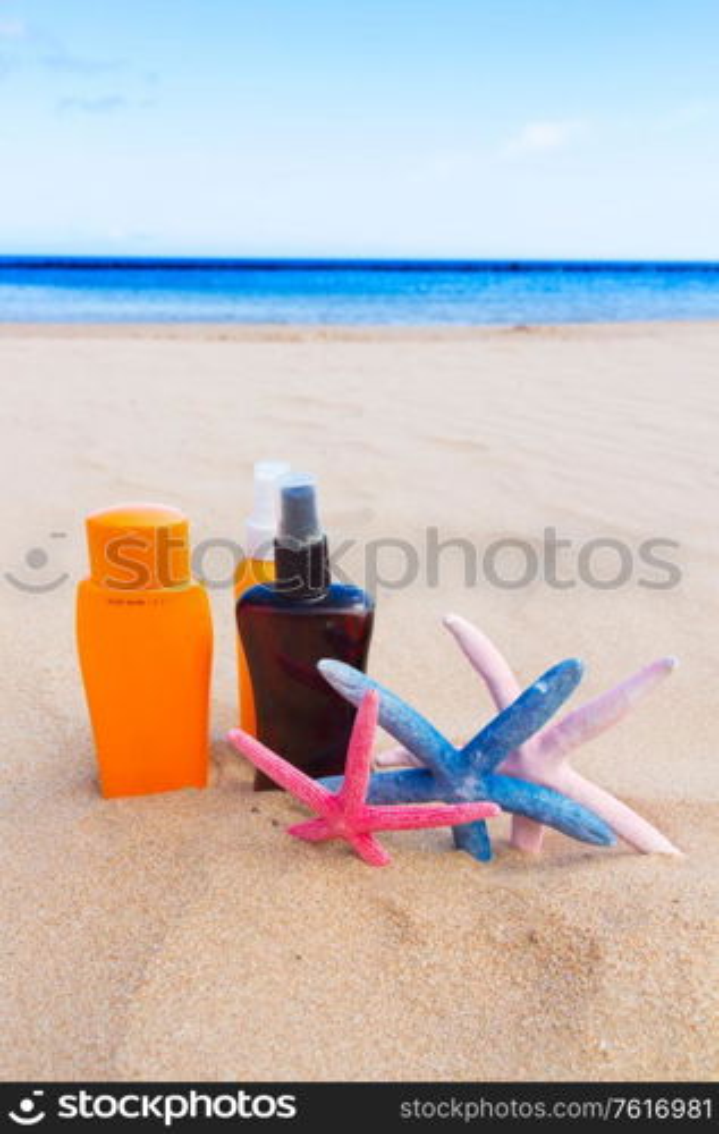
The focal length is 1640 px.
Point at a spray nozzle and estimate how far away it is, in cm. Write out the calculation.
Position in the image: (264, 506)
Edges: (257, 556), (271, 461)
Apparent span = sqrt((271 - 257)**2 + (556 - 461)**2) = 96 px
Real span ~ 5.5 cm
Depth = focal length * real span / apparent span = 1640 * 5.5 / 96 = 94.0 cm
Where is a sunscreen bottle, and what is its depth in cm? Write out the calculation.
Position in the image: (302, 640)
Edges: (298, 472), (307, 774)
Apparent span = sqrt((307 - 298)**2 + (774 - 472)**2) = 302 px
Real span ~ 16.8 cm
Depth = focal length * real span / apparent span = 1640 * 16.8 / 302 = 91.2 cm
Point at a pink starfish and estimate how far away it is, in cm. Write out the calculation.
Position in the image: (559, 745)
Edges: (445, 624), (679, 851)
Apparent span = sqrt((679 - 445)**2 + (851 - 624)**2) = 326 px
Real span ~ 17.4 cm
Depth = focal length * real span / apparent span = 1640 * 17.4 / 326 = 87.5 cm
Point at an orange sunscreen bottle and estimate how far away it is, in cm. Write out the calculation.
Position in the image: (146, 652)
Edges: (134, 504), (155, 790)
Apparent span = sqrt((155 - 134)**2 + (790 - 504)**2) = 287 px
Real span ~ 16.0 cm
Depth = focal length * real span / apparent span = 1640 * 16.0 / 287 = 91.4 cm
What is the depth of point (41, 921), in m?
0.849
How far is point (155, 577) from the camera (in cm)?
90.4
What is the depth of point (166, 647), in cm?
91.8
